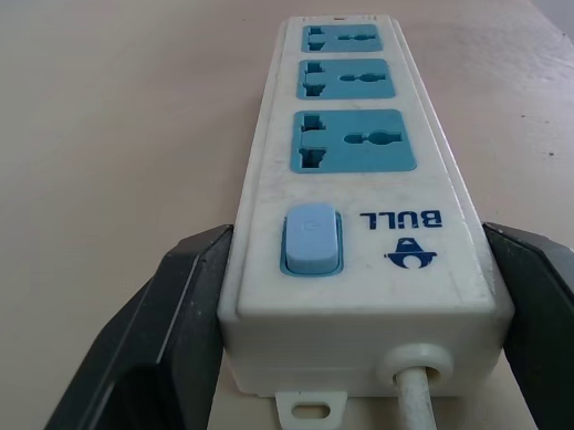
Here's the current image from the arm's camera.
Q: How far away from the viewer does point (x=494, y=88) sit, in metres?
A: 0.210 m.
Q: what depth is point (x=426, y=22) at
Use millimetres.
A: 277 mm.
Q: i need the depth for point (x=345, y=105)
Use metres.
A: 0.137 m.
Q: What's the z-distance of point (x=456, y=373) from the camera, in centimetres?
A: 9.0 cm.
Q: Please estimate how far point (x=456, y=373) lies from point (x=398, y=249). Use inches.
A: 1.2 in.
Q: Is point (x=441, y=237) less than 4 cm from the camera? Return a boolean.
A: False
